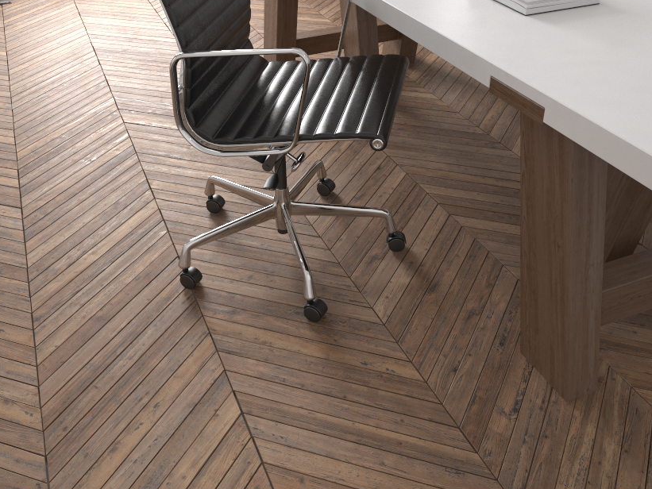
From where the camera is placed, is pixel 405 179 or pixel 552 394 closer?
pixel 552 394

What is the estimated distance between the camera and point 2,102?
3119mm

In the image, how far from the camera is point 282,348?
1.87 meters

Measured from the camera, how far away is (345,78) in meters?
1.93

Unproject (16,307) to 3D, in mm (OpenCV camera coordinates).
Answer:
(-884, 180, 1997)

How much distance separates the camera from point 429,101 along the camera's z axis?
3059mm

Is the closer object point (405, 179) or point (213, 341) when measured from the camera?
point (213, 341)

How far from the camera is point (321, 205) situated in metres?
2.12

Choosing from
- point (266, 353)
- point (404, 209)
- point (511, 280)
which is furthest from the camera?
point (404, 209)

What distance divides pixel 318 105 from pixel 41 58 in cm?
237

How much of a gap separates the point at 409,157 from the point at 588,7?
3.28 ft

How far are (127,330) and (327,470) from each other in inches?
27.2

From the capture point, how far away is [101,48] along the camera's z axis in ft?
12.0

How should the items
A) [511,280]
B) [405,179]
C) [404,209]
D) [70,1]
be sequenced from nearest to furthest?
[511,280] < [404,209] < [405,179] < [70,1]

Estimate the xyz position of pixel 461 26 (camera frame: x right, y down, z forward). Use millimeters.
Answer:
(330, -527, 1671)

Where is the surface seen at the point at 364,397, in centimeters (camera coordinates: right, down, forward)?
(9, 36, 173)

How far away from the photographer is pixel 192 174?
2581mm

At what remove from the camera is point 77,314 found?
197 centimetres

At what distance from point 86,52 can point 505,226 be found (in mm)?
2470

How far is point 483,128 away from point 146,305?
156 cm

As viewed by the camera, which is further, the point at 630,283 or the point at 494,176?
the point at 494,176

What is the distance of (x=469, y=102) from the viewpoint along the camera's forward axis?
3.05 m

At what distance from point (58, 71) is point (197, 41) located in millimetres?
2052
